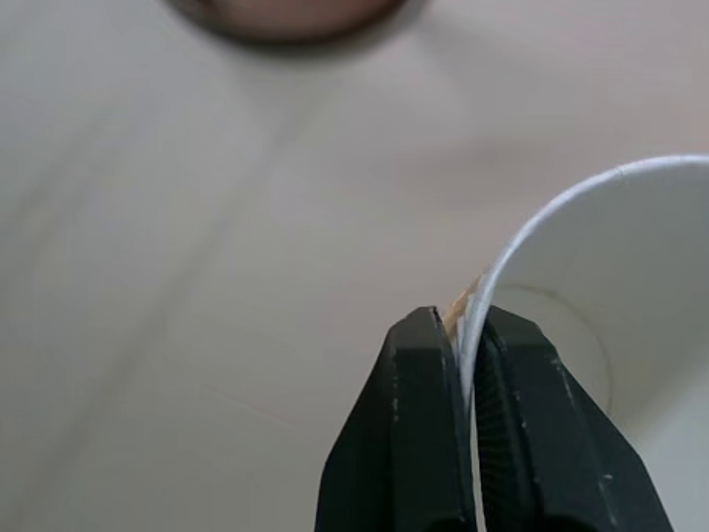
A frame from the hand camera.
Q1. The spot at pixel <495, 43> vs the cup located at <683, 356>: how much deeper into the scene is the first?
1: 8.9 cm
2: 32.0 cm
3: 4.7 cm
4: 16.9 cm
A1. 1

Q2. What's the depth of the spot at pixel <194, 307> in this frame?
1: 18.6 cm
2: 10.5 cm
A2. 1

Q3. Kindly provide the distance between the cup located at <683, 356> and the spot at pixel <615, 369>.
A3. 2.1 cm

Q4. If I'm looking through this camera, how far away is the spot at pixel <34, 51>?
1: 33.7 cm
2: 20.3 cm
3: 55.9 cm
A4. 2

Q5. Is it the case that the spot at pixel <615, 369> is closer to the camera than the spot at pixel <179, 230>?
1: No
2: Yes
A5. 2

Q6. For this image, determine the depth of the spot at pixel <399, 373>.
1: 7.3 cm
2: 4.4 cm
A6. 1

Q7. the depth at the spot at pixel <87, 415>?
1: 29.8 cm
2: 17.8 cm
A7. 2

